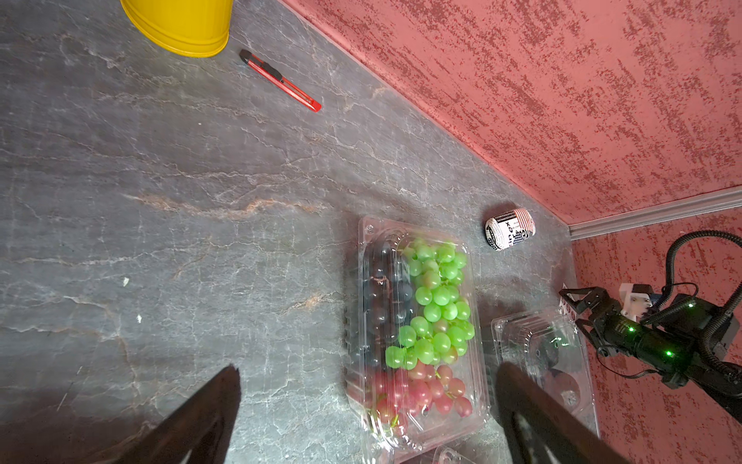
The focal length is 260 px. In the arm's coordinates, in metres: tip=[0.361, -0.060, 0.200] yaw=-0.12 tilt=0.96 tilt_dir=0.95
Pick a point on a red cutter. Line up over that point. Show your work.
Red cutter: at (253, 62)
Spot straight below the gripper: (255, 346)
Gap right in the picture ≈ -0.041 m
Gap up in the picture ≈ 0.288 m
Picture right, in the arm's axes = (cos(yaw), sin(yaw)) = (cos(-0.12), sin(-0.12)) = (0.993, -0.120)
Picture up, in the arm's axes = (-sin(yaw), cos(yaw)) = (0.120, 0.993)
Move = gap right × picture right + gap up × picture up = -0.041 × (0.993, -0.120) + 0.288 × (0.120, 0.993) = (-0.006, 0.291) m
Target = tip + move = (0.361, -0.060) + (-0.006, 0.291) = (0.355, 0.231) m
Length of the move = √((-0.006)² + 0.291²) = 0.291 m
Lined up before moving (within 0.02 m)? 0.291 ≥ 0.02, so no
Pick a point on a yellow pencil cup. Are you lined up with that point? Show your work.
Yellow pencil cup: at (186, 26)
Spot straight below the gripper: (255, 346)
Gap right in the picture ≈ -0.101 m
Gap up in the picture ≈ 0.265 m
Picture right, in the arm's axes = (cos(yaw), sin(yaw)) = (cos(-0.12), sin(-0.12)) = (0.993, -0.120)
Picture up, in the arm's axes = (-sin(yaw), cos(yaw)) = (0.120, 0.993)
Move = gap right × picture right + gap up × picture up = -0.101 × (0.993, -0.120) + 0.265 × (0.120, 0.993) = (-0.068, 0.275) m
Target = tip + move = (0.361, -0.060) + (-0.068, 0.275) = (0.293, 0.215) m
Length of the move = √((-0.068)² + 0.275²) = 0.283 m
Lined up (within 0.02 m)? 0.283 ≥ 0.02, so no
